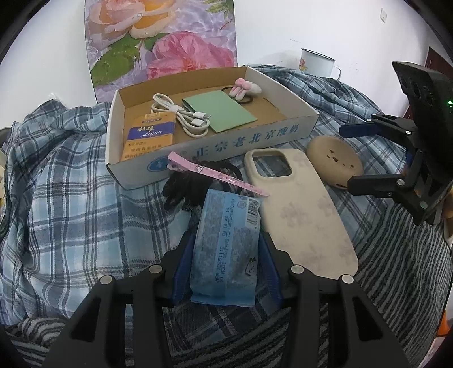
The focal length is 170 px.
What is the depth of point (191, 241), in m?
0.106
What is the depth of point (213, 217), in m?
0.112
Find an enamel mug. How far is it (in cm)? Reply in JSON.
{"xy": [313, 63], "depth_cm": 32.8}
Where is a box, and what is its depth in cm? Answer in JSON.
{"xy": [279, 128], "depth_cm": 17.1}
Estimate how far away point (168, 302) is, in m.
0.061
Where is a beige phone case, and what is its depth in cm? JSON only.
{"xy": [301, 219], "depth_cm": 12.9}
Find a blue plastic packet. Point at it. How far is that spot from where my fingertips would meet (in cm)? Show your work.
Where the fingertips would meet: at (226, 236), depth ≈ 13.1 cm
Blue plastic packet: at (225, 248), depth ≈ 10.0 cm
Ahead = object depth - fingertip depth = 10.0 - 13.1 = -3.1 cm
Right of the fingertips ≈ 0.0 cm
Down from the fingertips ≈ -0.1 cm
Total distance = sqrt(ahead^2 + right^2 + down^2) = sqrt((-3.1)^2 + 0.0^2 + (-0.1)^2) = 3.1 cm
